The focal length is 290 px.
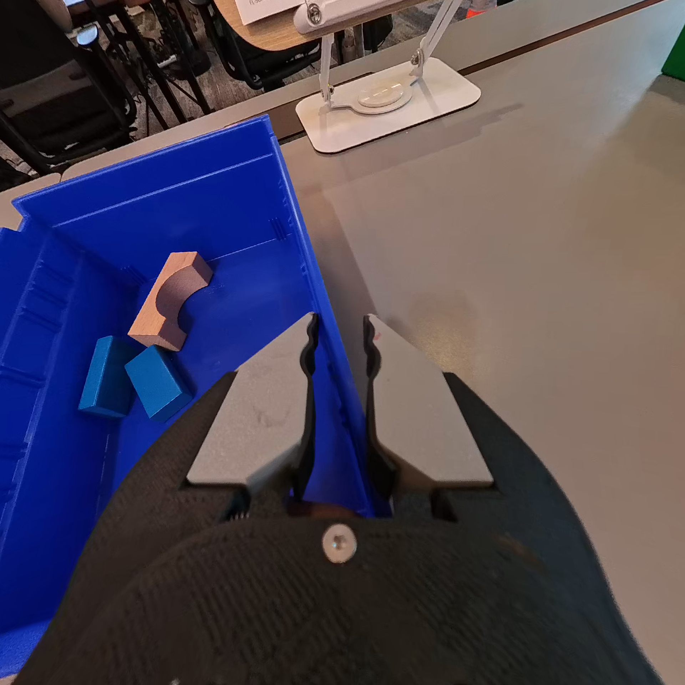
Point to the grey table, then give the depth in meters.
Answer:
[519, 296], 0.227 meters

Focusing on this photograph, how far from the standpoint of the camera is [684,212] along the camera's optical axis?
23.7 centimetres

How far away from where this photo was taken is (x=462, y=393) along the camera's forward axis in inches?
3.41

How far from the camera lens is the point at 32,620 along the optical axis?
14.7 centimetres

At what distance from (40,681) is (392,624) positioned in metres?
0.048

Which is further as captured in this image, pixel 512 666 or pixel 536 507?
pixel 536 507

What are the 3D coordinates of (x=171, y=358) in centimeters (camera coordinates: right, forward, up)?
(-14.8, 24.9, -1.3)

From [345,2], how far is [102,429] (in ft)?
1.298

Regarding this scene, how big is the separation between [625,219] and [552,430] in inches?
8.01

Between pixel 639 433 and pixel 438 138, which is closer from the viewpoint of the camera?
pixel 639 433

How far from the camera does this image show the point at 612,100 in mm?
321

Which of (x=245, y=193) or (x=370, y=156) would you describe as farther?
(x=370, y=156)

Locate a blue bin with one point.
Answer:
(185,192)

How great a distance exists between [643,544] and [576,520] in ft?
0.517

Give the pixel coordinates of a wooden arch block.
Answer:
(168, 300)

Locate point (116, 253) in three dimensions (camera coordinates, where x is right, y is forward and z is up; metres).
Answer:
(-0.210, 0.266, 0.082)

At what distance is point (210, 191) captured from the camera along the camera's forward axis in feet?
0.811

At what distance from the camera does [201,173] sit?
9.30 inches

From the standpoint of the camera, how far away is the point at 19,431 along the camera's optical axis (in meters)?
0.173

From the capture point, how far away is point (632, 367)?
189mm

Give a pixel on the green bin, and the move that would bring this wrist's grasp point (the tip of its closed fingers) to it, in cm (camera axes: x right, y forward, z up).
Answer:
(674, 63), offset (36.3, 16.0, 29.0)
